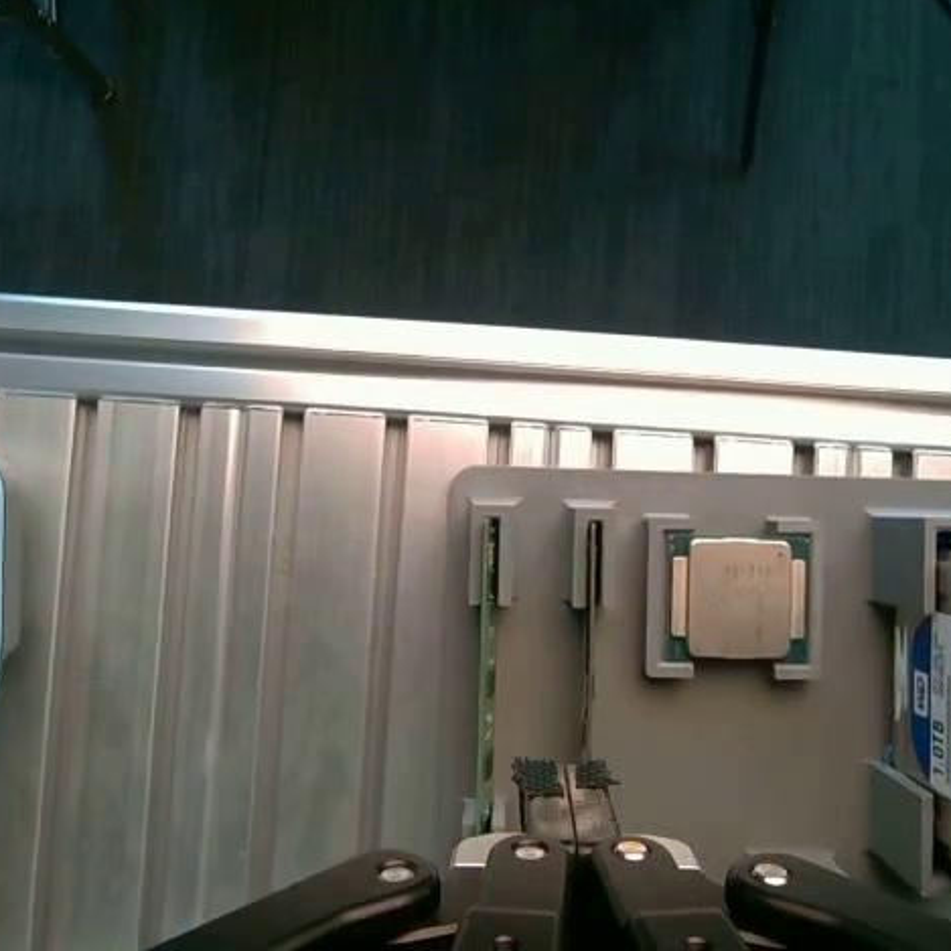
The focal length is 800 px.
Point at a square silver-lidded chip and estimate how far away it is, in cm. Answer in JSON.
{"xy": [741, 576], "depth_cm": 28.9}
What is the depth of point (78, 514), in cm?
30.3
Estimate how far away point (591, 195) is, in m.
1.187
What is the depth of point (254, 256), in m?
1.151
